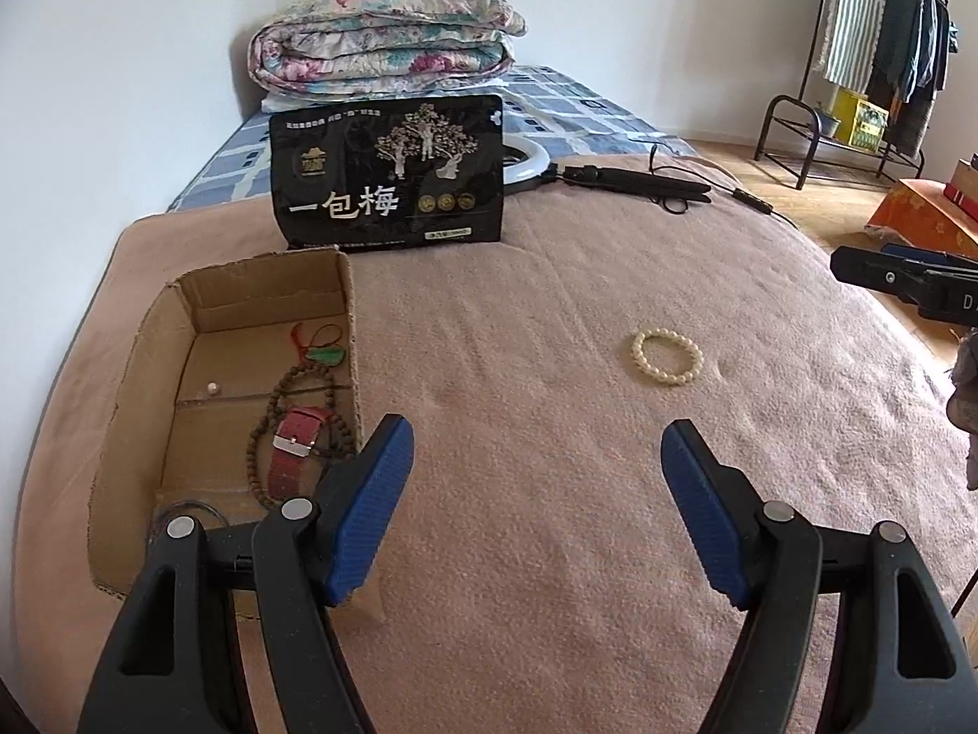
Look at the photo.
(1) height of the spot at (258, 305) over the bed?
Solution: about 2.9 cm
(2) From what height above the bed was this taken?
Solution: about 23.9 cm
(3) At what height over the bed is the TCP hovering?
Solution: about 12.8 cm
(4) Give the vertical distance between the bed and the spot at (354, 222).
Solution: about 3.9 cm
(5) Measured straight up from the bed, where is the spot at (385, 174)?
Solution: about 7.9 cm
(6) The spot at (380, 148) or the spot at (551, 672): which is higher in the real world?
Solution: the spot at (380, 148)
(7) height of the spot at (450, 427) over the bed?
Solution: about 0.0 cm
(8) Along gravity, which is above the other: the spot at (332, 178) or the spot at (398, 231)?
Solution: the spot at (332, 178)
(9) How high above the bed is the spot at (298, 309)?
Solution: about 1.9 cm
